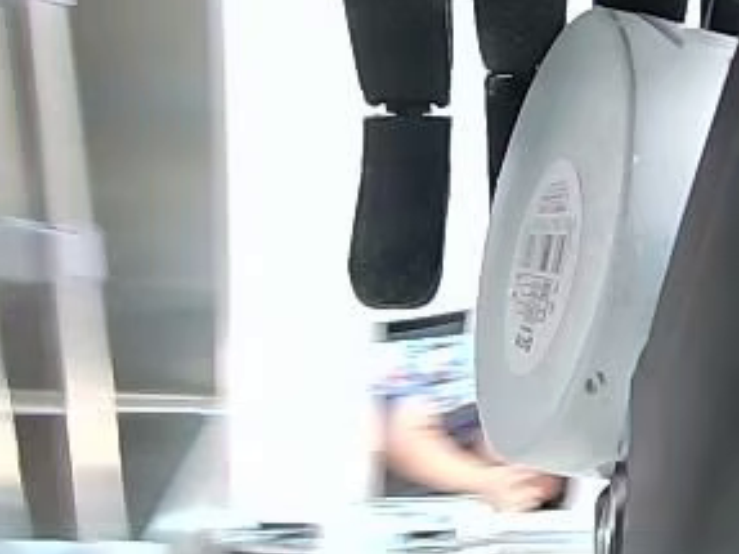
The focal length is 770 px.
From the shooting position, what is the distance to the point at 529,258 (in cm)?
11.4

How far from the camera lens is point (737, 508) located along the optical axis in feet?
0.197

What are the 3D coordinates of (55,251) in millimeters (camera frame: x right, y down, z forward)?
(-100, -11, 298)

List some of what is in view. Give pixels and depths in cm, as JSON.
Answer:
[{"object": "cup", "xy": [590, 233], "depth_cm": 9.4}]

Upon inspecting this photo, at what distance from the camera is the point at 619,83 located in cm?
9.3

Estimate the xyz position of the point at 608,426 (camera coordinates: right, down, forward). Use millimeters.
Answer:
(30, 19, 97)

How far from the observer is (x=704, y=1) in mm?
112

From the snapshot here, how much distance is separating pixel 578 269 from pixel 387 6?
0.193ft

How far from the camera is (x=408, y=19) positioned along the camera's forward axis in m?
0.131

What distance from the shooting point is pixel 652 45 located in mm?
94

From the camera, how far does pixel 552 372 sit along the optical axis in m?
0.101

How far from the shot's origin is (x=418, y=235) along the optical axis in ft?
0.487
